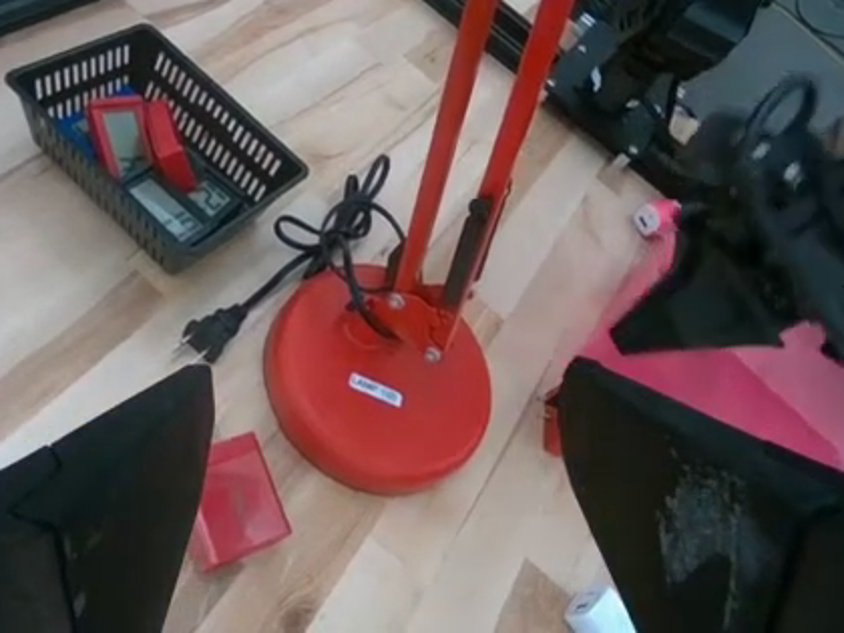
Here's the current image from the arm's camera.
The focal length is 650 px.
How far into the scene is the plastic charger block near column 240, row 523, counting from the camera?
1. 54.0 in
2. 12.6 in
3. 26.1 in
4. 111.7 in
2

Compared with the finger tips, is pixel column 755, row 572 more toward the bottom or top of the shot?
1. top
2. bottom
2

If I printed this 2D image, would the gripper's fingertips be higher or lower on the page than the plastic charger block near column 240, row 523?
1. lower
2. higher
2

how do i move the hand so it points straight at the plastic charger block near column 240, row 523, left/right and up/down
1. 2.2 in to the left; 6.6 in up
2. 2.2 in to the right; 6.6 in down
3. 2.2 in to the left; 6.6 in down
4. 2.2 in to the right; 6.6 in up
3

